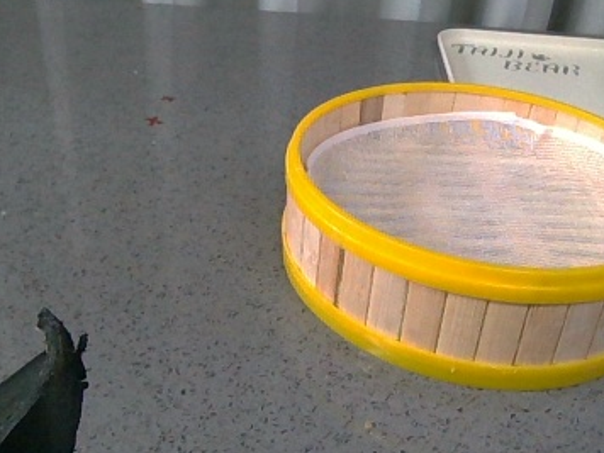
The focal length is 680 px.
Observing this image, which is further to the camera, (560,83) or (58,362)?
(560,83)

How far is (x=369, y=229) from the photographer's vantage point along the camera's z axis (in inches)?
12.07

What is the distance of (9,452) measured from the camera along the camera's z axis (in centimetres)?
7.6

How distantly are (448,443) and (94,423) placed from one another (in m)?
0.151

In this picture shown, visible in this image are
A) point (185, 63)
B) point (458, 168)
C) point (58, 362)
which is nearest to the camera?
point (58, 362)

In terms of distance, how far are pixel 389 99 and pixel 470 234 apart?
0.407ft

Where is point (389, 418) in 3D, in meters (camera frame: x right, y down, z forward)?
(0.038, 0.084, 0.298)

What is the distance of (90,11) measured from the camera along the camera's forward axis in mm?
789

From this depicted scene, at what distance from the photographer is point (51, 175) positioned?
46.2 centimetres

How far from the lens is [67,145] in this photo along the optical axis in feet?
1.648

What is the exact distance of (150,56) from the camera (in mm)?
674

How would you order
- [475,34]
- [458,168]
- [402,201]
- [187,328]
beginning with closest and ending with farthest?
[187,328] < [402,201] < [458,168] < [475,34]

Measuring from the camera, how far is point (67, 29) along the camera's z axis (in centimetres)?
73.3

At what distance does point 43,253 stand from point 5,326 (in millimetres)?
62

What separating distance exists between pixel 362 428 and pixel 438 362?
1.91 inches

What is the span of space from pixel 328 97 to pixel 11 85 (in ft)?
0.919

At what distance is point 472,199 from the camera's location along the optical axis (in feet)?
1.343

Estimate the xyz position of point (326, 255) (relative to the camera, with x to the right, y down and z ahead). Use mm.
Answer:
(12, 14, 328)

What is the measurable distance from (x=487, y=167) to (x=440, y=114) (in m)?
0.052

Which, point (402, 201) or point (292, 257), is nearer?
point (292, 257)

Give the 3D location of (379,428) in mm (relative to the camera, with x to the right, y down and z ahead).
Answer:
(33, 87, 293)

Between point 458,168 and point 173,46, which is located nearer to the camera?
point 458,168

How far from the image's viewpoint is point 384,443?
0.940ft
